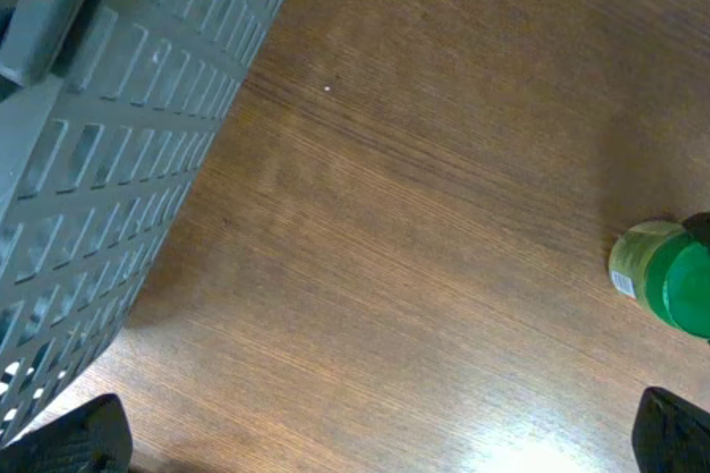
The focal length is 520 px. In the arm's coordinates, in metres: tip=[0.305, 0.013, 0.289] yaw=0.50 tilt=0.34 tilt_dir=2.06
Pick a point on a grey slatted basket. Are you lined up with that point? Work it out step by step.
Grey slatted basket: at (79, 155)
Spot straight below the gripper: (385, 238)
Error right in the image ≈ -0.109 m
Error up in the image ≈ 0.051 m
Image right, in the arm's axes = (cos(yaw), sin(yaw)) = (cos(0.50), sin(0.50)) = (0.878, 0.479)
Image up, in the arm's axes = (-sin(yaw), cos(yaw)) = (-0.479, 0.878)
Move = error right × image right + error up × image up = -0.109 × (0.878, 0.479) + 0.051 × (-0.479, 0.878) = (-0.120, -0.007) m
New position = tip + move = (0.305, 0.013) + (-0.120, -0.007) = (0.185, 0.006) m
Distance to move = √((-0.120)² + (-0.007)²) = 0.120 m
Lined up (within 0.02 m)? 0.120 ≥ 0.02, so no
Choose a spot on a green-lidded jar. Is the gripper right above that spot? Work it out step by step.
Green-lidded jar: at (666, 274)
Spot straight below the gripper: (385, 238)
Error right in the image ≈ 0.170 m
Error up in the image ≈ -0.010 m
Image right, in the arm's axes = (cos(yaw), sin(yaw)) = (cos(0.50), sin(0.50)) = (0.878, 0.479)
Image up, in the arm's axes = (-sin(yaw), cos(yaw)) = (-0.479, 0.878)
Move = error right × image right + error up × image up = 0.170 × (0.878, 0.479) + (-0.010) × (-0.479, 0.878) = (0.154, 0.073) m
New position = tip + move = (0.305, 0.013) + (0.154, 0.073) = (0.459, 0.086) m
Distance to move = √(0.154² + 0.073²) = 0.170 m
Lined up (within 0.02 m)? 0.170 ≥ 0.02, so no
